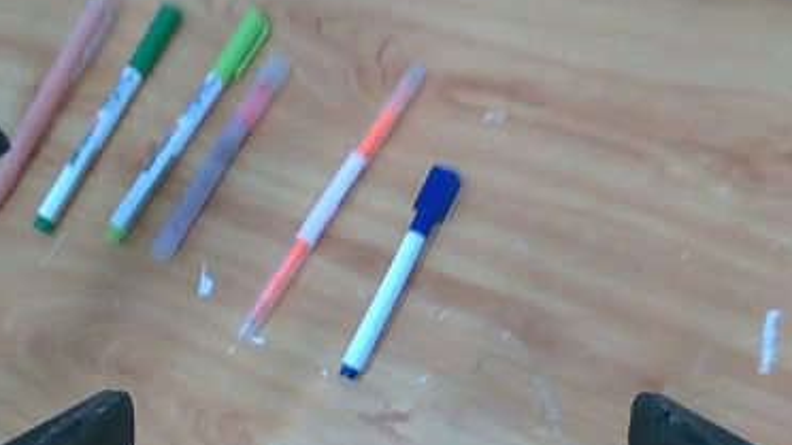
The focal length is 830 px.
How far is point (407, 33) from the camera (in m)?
0.414
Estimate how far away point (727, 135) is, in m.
0.355
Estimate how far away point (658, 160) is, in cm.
35.9
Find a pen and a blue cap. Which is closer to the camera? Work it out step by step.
Pen: at (252, 30), depth ~ 42.9 cm
Blue cap: at (441, 188), depth ~ 37.3 cm
Depths: 37.3 < 42.9
Answer: blue cap
